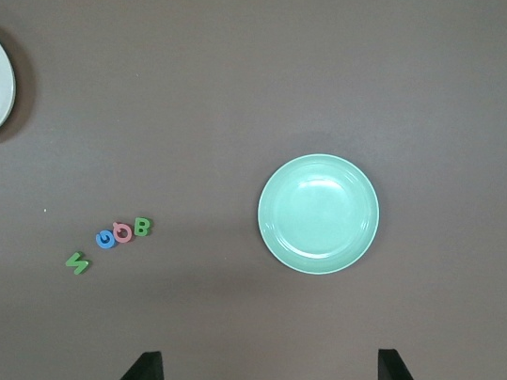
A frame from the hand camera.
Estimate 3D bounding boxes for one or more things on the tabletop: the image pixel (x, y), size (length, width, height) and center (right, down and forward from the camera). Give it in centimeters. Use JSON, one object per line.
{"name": "mint green plate", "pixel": [318, 213], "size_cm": [19.4, 19.3, 1.9], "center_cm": [10.8, 4.0, 60.1]}

